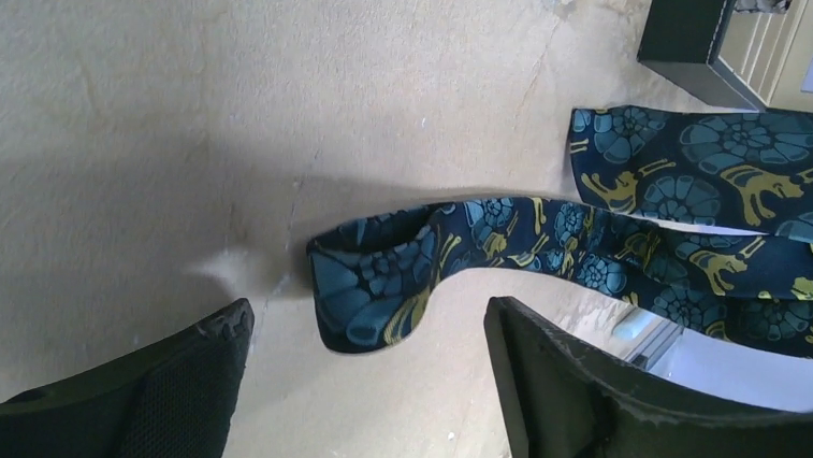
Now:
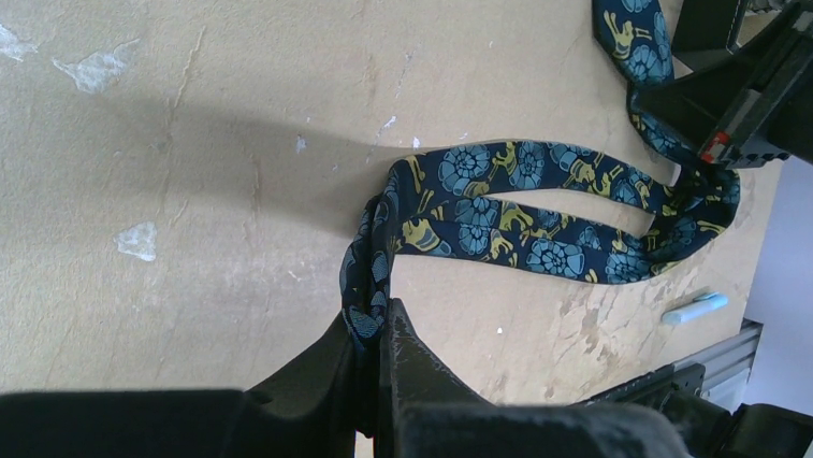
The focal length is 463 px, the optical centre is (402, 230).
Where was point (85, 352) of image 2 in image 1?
out of view
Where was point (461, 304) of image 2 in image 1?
[404, 437]
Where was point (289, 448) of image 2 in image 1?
on the gripper
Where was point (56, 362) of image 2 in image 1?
out of view
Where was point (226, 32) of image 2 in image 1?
out of view
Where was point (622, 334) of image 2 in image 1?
hidden
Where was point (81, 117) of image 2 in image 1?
out of view
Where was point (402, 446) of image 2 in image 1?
on the gripper
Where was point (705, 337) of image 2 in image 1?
[647, 326]
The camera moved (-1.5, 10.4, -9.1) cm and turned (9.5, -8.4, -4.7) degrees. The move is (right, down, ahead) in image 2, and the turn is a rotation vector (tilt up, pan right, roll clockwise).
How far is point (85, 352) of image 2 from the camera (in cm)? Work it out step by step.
Match in image 1: out of view, so can't triangulate
Depth by eye ≈ 19.4 cm
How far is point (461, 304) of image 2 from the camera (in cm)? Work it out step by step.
Match in image 1: (404, 437)
Lens distortion: small
With the camera's turn undone = (404, 437) rotated by (-9.5, 8.4, 4.7) degrees = (454, 542)
Disparity in y = 542 - 304 = 238 px
Pixels from centre = 542 - 230 = 312 px
Depth = (focal length × move down - pixels from centre × move ahead) / disparity = (463 × 10.4 - 312 × (-9.1)) / 238 = (4815.2 - (-2839.2)) / 238 = 7654.4 / 238 = 32.2 cm
